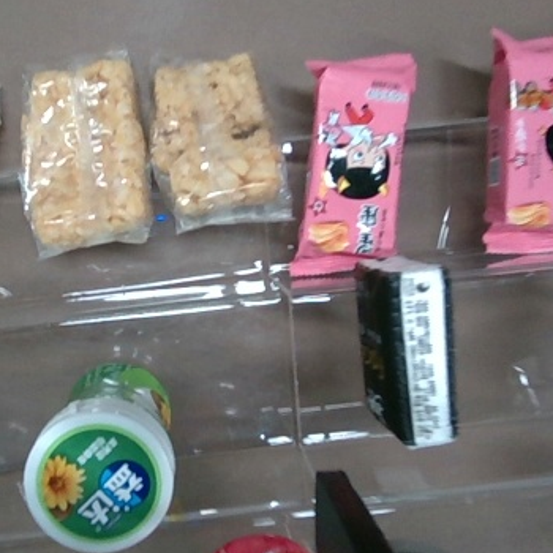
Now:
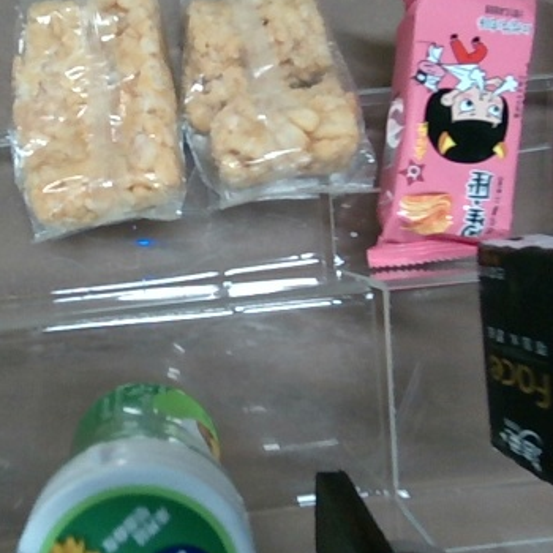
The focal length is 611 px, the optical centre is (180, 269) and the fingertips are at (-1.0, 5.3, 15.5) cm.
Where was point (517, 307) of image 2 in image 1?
[369, 310]
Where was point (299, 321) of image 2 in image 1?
[236, 318]
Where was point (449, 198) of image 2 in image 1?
[346, 225]
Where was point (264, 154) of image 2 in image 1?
[208, 193]
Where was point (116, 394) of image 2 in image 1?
[96, 370]
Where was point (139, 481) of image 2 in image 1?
[99, 422]
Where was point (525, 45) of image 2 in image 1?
[403, 109]
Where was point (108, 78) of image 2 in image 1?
[92, 134]
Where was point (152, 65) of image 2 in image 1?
[125, 124]
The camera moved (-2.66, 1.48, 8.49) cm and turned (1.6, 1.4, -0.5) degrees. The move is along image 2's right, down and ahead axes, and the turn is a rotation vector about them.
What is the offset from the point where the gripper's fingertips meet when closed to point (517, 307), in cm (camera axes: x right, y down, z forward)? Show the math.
Match in image 1: (369, 310)
Lens distortion: small
Without the rotation = (369, 310) rotated by (-1.6, -1.4, 0.5) degrees = (353, 328)
Disparity in x = 353 - 517 = -164 px
Pixels from centre = 353 - 180 = 173 px
Depth = (focal length × move right - pixels from centre × move ahead) / disparity = (611 × (-2.66) - 173 × 8.49) / (-164) = (-1625.26 - 1468.77) / (-164) = -3094.03 / (-164) = 18.9 cm
Right of the camera = (x - centre x) × depth / focal length = (517 - 180) × 18.9 / 611 = 10.4 cm
Down from the camera = (y - centre y) × depth / focal length = (307 - 269) × 18.9 / 611 = 1.2 cm
Offset = (right, down, depth) - fingertips = (10.4, 1.2, 18.9) - (-1.0, 5.3, 15.5) = (11.4, -4.1, 3.4) cm
Between the fingers? no
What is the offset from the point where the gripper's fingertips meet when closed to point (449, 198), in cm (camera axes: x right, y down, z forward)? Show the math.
Match in image 1: (346, 225)
Lens distortion: small
Without the rotation = (346, 225) rotated by (-1.6, -1.4, 0.5) degrees = (330, 244)
Disparity in x = 330 - 449 = -119 px
Pixels from centre = 330 - 180 = 150 px
Depth = (focal length × move right - pixels from centre × move ahead) / disparity = (611 × (-2.66) - 150 × 8.49) / (-119) = (-1625.26 - 1273.5) / (-119) = -2898.76 / (-119) = 24.4 cm
Right of the camera = (x - centre x) × depth / focal length = (449 - 180) × 24.4 / 611 = 10.7 cm
Down from the camera = (y - centre y) × depth / focal length = (198 - 269) × 24.4 / 611 = -2.8 cm
Offset = (right, down, depth) - fingertips = (10.7, -2.8, 24.4) - (-1.0, 5.3, 15.5) = (11.7, -8.1, 8.9) cm
Between the fingers? no
